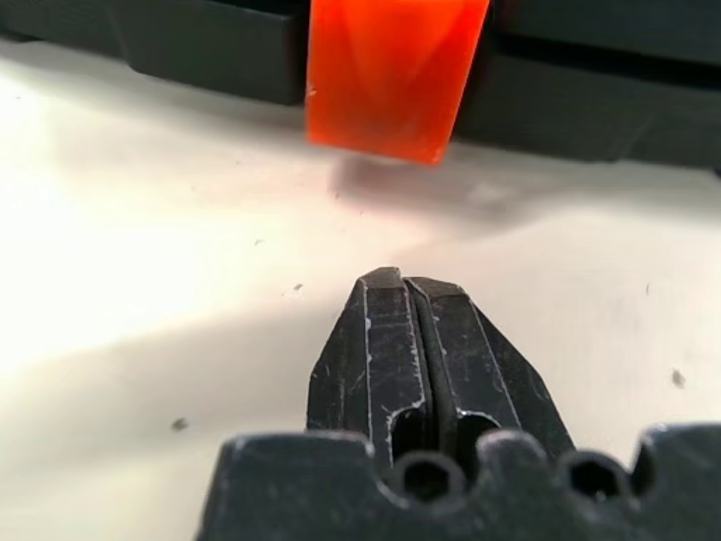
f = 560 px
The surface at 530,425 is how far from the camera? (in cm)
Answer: 6.0 cm
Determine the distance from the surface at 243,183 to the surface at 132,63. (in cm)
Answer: 3.9 cm
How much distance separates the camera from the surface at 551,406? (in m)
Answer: 0.064 m
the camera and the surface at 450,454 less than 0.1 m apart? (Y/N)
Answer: Y
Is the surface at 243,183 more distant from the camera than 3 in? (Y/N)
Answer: Y
